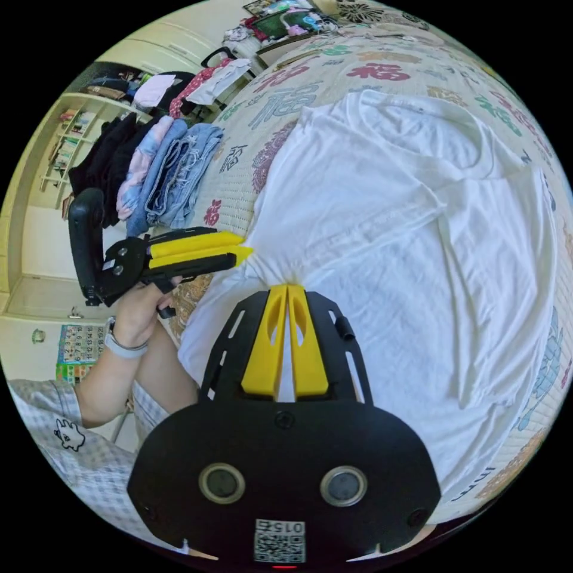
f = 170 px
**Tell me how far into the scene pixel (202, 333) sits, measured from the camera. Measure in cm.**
23.0 cm

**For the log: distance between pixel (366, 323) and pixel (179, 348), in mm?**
296 mm

